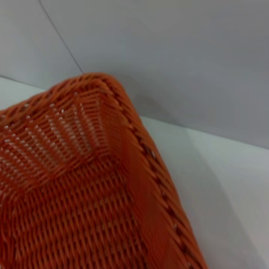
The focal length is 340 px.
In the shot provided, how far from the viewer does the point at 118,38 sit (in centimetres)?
31.1

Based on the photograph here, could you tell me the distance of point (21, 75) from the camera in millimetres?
515

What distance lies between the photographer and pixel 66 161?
39.8 centimetres

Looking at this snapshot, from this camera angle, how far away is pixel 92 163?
1.310ft

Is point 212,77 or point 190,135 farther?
point 190,135

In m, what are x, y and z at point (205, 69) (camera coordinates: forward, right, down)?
(0.282, 0.059, -0.054)

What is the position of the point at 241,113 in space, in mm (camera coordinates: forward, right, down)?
(312, 96, -19)

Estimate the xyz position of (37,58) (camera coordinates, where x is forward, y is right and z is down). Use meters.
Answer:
(0.431, -0.124, -0.097)

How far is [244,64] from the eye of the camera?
0.257 m

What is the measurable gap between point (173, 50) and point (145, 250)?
18.3 centimetres

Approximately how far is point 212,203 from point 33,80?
1.061 feet

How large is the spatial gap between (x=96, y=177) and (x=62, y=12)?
0.179m

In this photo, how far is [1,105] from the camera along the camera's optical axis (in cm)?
53.5

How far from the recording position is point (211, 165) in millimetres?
356

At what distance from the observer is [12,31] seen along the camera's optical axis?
1.330 ft

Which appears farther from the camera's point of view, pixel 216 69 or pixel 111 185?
pixel 111 185

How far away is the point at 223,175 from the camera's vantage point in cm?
34.4

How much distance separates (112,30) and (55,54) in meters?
0.117

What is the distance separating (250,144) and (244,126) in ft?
0.110

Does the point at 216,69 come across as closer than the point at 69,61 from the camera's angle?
Yes
